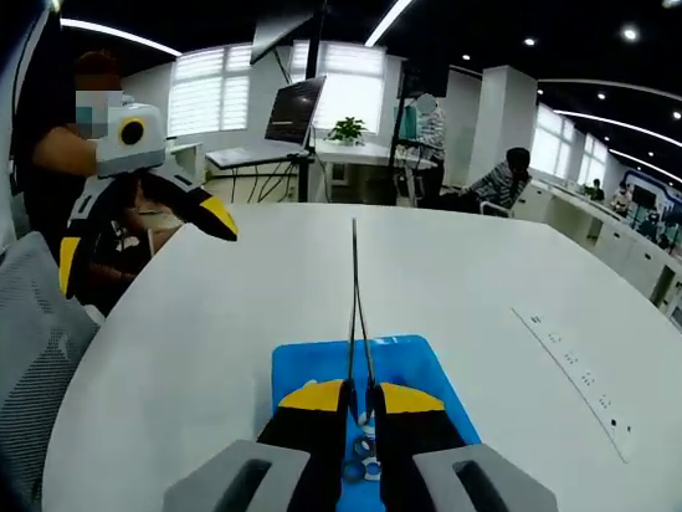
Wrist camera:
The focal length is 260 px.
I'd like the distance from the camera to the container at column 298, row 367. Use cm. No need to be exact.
19
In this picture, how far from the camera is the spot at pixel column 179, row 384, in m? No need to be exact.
0.19
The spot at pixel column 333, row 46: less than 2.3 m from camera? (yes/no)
no
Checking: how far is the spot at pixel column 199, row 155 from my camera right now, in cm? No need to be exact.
356
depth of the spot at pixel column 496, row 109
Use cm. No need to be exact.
312
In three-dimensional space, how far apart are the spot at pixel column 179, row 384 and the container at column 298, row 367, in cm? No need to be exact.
12
